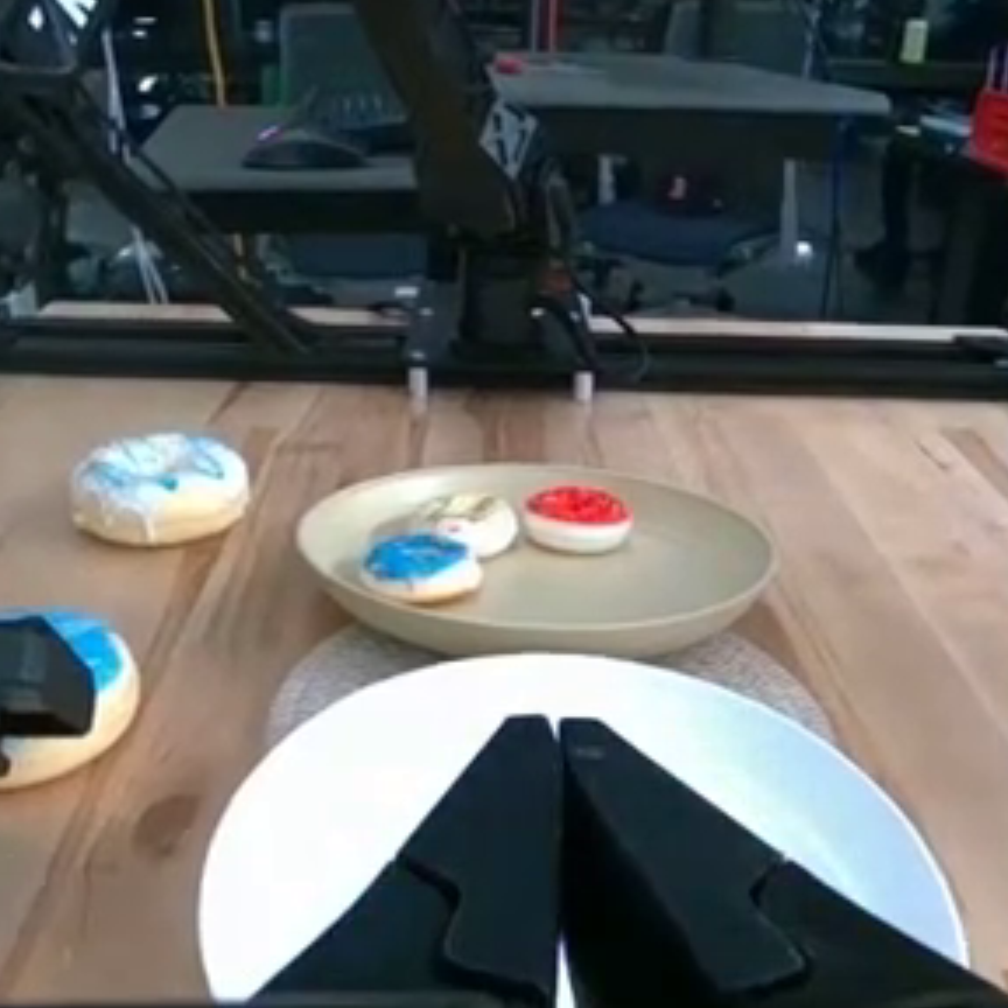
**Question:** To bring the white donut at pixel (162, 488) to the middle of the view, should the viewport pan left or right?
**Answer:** left

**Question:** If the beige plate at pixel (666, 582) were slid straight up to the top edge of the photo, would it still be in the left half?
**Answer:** no

